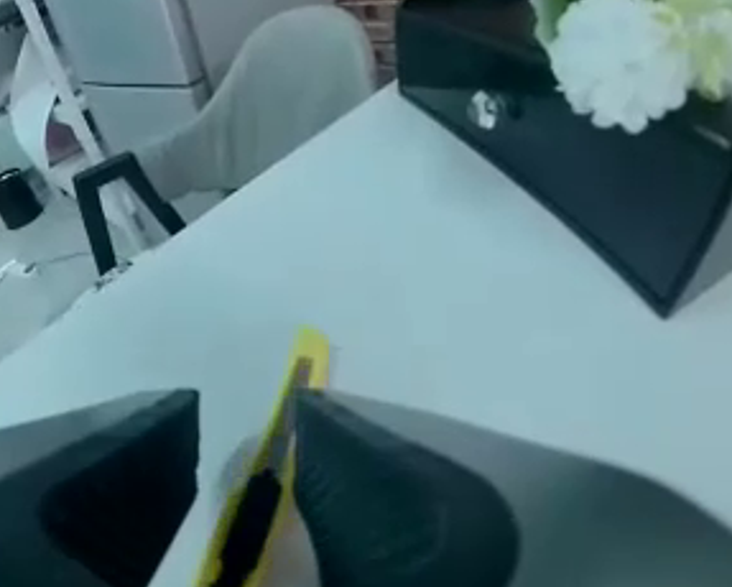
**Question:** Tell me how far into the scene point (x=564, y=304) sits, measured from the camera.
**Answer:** about 157 mm

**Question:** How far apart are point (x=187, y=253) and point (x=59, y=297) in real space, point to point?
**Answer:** about 1411 mm

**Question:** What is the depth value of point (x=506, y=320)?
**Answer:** about 155 mm

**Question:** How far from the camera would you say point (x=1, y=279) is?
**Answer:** about 1195 mm

